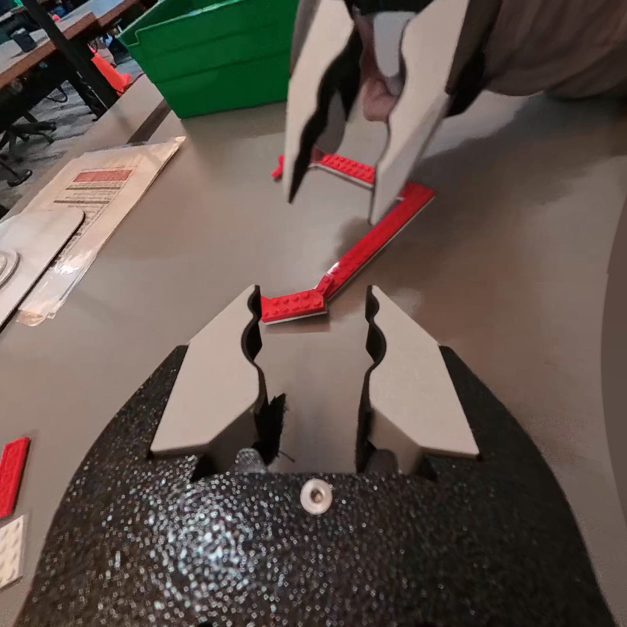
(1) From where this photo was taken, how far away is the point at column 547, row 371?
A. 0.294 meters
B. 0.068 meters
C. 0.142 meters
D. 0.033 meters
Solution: C
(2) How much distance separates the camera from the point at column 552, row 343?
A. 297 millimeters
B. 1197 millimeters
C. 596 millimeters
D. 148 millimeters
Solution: D
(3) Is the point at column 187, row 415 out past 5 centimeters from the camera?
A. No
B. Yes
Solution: B
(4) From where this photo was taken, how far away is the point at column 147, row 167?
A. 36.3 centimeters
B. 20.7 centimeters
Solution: A
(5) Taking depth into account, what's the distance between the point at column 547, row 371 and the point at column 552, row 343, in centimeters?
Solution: 1.8 centimeters
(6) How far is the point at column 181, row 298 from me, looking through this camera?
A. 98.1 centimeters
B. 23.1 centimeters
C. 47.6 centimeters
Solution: B
